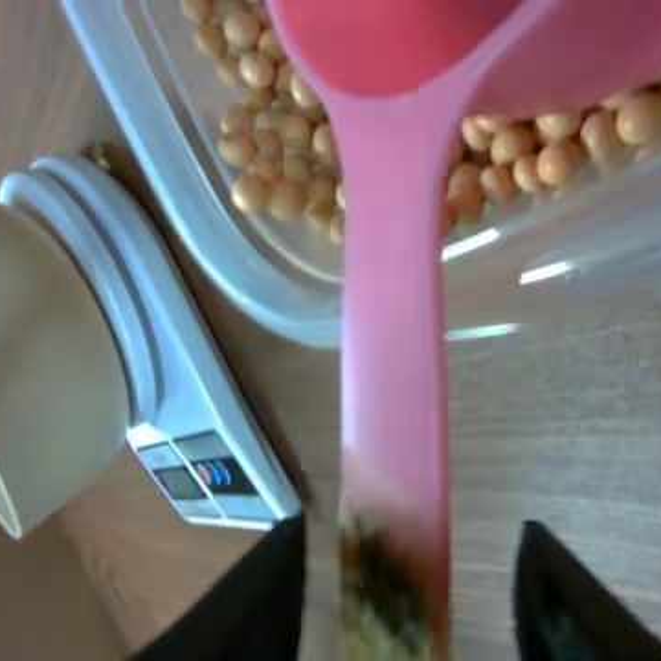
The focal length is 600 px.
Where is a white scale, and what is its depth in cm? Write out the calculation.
Location: (195, 437)
Opposite edges: (47, 158), (245, 527)
Size in the image = sqrt((245 - 47)**2 + (527 - 158)**2) = 419 px
Real size ~ 21.1 cm
Depth = focal length * real size / size in the image = 600 * 21.1 / 419 = 30.2 cm
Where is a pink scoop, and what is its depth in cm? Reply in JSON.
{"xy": [408, 63], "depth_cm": 6.2}
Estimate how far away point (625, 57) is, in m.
0.07
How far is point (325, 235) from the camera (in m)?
0.10
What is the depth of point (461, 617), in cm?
23.7
